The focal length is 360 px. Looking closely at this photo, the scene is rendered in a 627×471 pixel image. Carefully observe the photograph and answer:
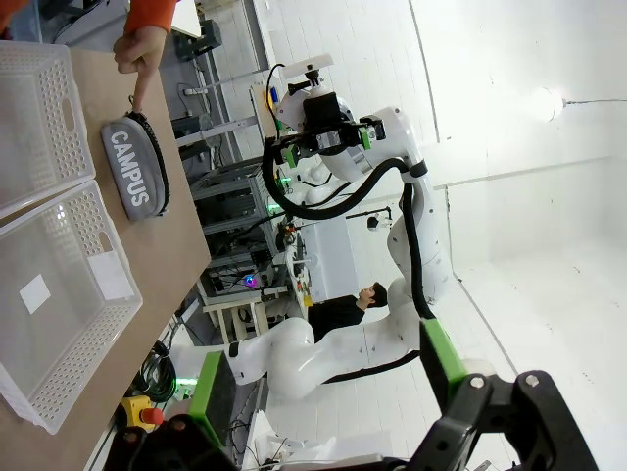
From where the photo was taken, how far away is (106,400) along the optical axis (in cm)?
45.8

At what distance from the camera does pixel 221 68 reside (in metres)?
3.86

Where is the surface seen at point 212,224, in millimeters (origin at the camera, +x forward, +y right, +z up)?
(2504, -739, 121)

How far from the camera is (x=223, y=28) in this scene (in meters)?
3.66

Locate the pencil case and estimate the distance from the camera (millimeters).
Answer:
[136, 176], 617 millimeters

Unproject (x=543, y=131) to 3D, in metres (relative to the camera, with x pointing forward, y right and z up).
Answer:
(3.704, 2.895, 1.377)

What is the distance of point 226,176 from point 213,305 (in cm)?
99.4

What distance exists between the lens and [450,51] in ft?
11.57

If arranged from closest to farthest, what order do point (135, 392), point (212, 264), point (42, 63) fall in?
point (42, 63) → point (135, 392) → point (212, 264)

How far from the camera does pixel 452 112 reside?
12.541 ft

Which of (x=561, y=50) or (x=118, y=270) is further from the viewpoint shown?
(x=561, y=50)

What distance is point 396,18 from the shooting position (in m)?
3.47

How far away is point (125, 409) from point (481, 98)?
440.5cm

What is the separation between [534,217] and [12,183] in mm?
5091

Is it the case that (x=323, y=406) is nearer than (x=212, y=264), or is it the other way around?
(x=212, y=264)

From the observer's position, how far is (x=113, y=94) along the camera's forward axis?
0.62 metres

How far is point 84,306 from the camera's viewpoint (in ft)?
1.53

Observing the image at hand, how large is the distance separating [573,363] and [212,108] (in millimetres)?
4661
